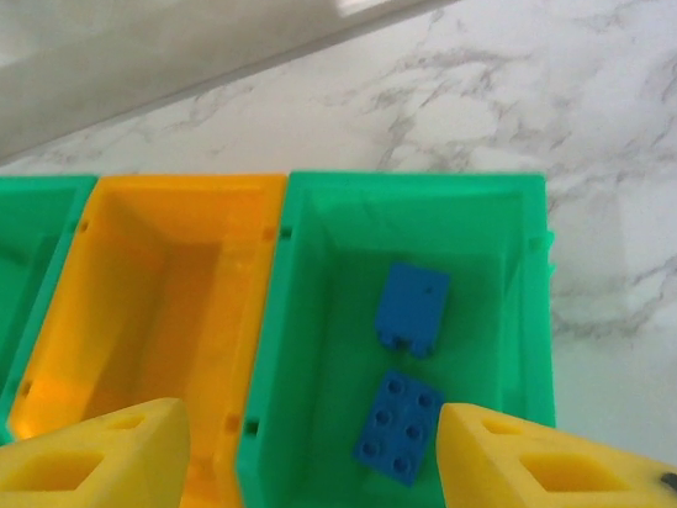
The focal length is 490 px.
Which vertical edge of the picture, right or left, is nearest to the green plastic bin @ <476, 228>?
right

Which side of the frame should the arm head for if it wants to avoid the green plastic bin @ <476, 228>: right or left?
left

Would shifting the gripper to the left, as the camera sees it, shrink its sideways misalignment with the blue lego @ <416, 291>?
no

